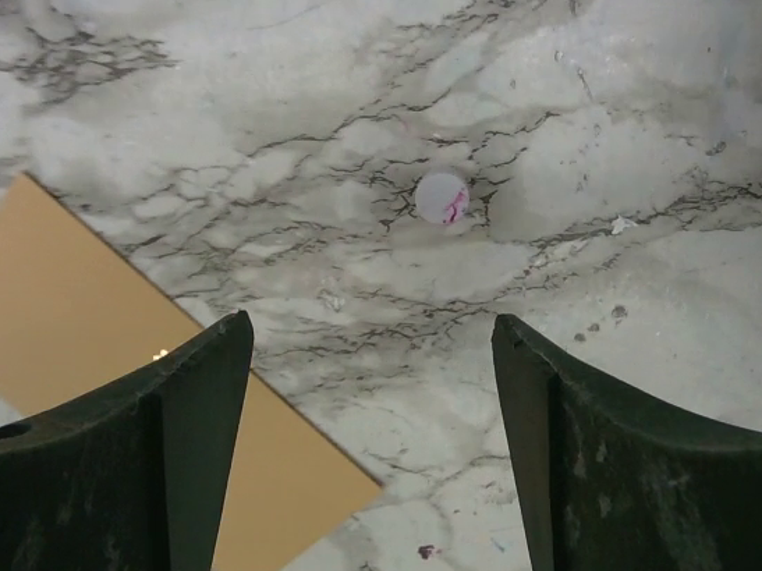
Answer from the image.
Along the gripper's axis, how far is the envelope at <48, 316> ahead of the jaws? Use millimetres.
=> 65 mm
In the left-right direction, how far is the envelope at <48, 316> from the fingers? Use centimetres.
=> left by 15.9 cm
